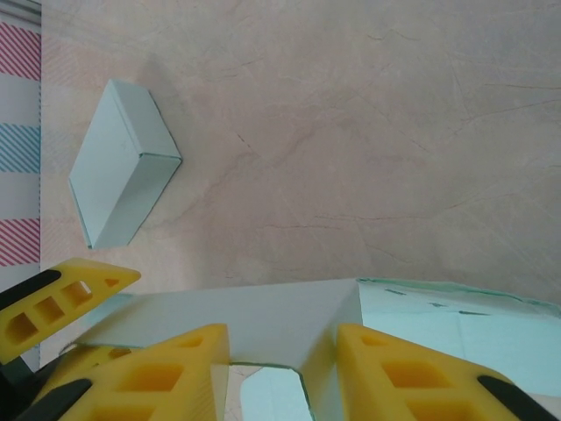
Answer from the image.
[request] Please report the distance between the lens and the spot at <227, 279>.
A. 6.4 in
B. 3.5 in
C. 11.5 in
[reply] C.
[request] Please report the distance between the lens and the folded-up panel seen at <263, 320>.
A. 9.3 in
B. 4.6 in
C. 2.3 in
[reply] B.
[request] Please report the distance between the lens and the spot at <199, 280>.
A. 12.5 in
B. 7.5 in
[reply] A.
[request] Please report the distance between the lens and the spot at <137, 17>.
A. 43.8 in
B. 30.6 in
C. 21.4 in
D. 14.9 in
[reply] D.
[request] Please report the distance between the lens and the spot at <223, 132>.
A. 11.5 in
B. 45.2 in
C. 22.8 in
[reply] A.
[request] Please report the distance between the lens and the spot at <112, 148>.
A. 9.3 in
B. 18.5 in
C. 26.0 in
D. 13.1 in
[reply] D.
